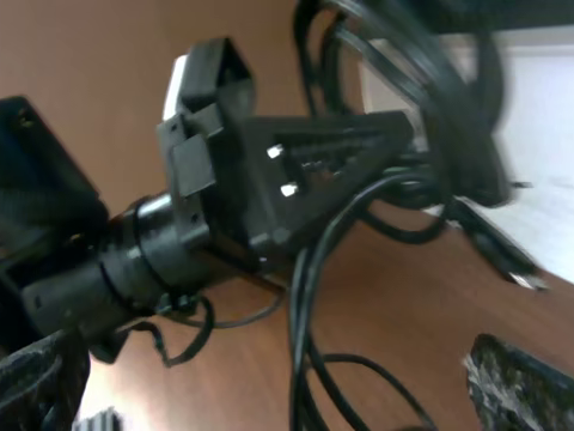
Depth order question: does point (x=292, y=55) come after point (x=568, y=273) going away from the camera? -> Yes.
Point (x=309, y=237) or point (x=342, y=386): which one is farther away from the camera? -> Point (x=342, y=386).
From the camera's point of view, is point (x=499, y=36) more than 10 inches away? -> Yes.
